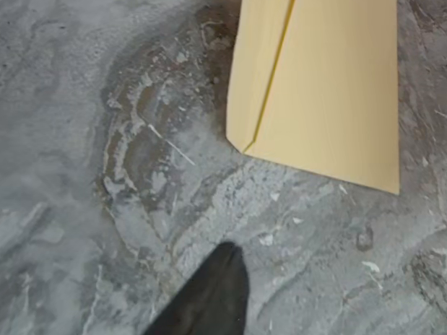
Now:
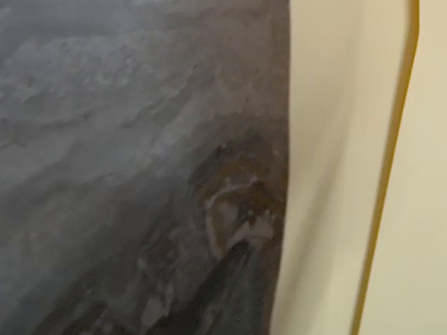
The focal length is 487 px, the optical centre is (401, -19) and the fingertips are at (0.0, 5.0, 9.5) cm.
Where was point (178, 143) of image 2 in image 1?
out of view
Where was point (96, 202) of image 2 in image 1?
[158, 12]
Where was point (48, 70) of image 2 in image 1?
out of view
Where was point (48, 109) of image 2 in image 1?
out of view
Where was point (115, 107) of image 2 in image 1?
out of view
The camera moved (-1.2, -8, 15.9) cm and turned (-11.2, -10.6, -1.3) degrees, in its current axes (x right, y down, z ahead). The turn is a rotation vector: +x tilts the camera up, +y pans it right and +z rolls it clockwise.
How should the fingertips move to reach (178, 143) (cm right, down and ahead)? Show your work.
Match in image 1: out of view, so can't triangulate
Depth ≈ 11.2 cm
Right of the camera ≈ -5.1 cm
Down from the camera ≈ 3.5 cm
Offset = (right, down, depth) - fingertips = (-5.1, 3.5, 11.2) - (0.0, 5.0, 9.5) = (-5.1, -1.5, 1.7) cm
Between the fingers? no
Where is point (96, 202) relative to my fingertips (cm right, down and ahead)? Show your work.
Match in image 1: (158, 12)
Lens distortion: small
Without the rotation = (158, 12) rotated by (11.2, 10.6, 1.3) degrees = (261, -87)
Disparity in y = -87 - 202 = -289 px
Pixels from centre = -87 - (-19) = -68 px
Depth = (focal length × move down - pixels from centre × move ahead) / disparity = (487 × (-8) - (-68) × 15.9) / (-289) = (-3896 - (-1081.2)) / (-289) = -2814.8 / (-289) = 9.7 cm
Right of the camera ≈ -6.1 cm
Down from the camera ≈ 4.1 cm
Offset = (right, down, depth) - fingertips = (-6.1, 4.1, 9.7) - (0.0, 5.0, 9.5) = (-6.1, -0.9, 0.2) cm
Between the fingers? no
